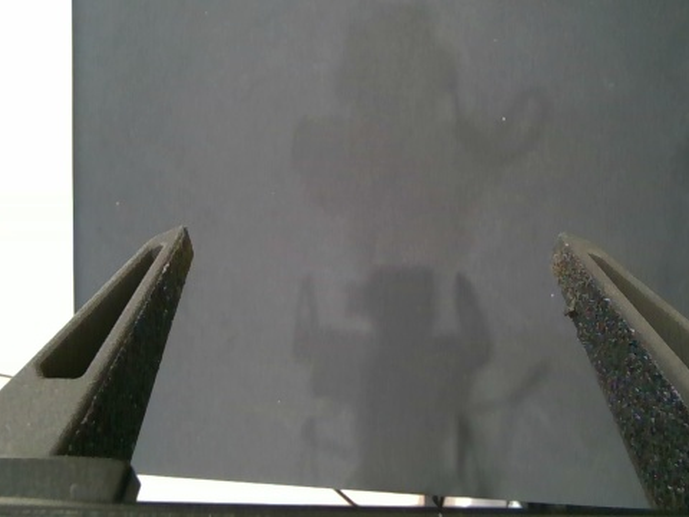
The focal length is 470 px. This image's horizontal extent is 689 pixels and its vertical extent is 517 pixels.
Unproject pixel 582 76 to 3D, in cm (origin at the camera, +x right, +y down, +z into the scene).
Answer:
(15.6, -12.0, 30.8)

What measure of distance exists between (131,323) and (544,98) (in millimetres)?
307

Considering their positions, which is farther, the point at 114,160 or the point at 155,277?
the point at 114,160

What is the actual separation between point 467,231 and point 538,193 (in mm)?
53

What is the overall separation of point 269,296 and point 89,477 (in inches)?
10.89

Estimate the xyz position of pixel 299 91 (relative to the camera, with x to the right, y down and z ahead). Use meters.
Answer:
(-0.032, -0.119, 0.331)

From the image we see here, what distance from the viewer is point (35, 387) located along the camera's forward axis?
7.2 centimetres

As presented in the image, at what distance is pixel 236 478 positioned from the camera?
0.337 m

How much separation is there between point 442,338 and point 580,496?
0.136 m

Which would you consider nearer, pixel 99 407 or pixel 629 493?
pixel 99 407

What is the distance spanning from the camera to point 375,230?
0.325m

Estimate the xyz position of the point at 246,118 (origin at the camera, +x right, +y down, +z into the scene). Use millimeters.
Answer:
(-71, -101, 335)

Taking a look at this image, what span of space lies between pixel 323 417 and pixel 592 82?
0.290 metres

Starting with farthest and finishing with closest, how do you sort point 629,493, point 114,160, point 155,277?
point 114,160, point 629,493, point 155,277

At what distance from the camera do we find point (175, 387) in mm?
342

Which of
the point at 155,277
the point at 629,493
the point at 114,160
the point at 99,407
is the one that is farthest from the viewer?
the point at 114,160

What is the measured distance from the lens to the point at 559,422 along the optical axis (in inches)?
12.25

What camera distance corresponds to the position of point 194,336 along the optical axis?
34.1 cm

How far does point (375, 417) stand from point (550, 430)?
0.382 feet

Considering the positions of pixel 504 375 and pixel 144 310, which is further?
pixel 504 375

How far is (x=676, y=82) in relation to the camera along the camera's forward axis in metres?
0.301

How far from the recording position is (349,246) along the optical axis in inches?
12.89

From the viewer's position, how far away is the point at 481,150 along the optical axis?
316 mm
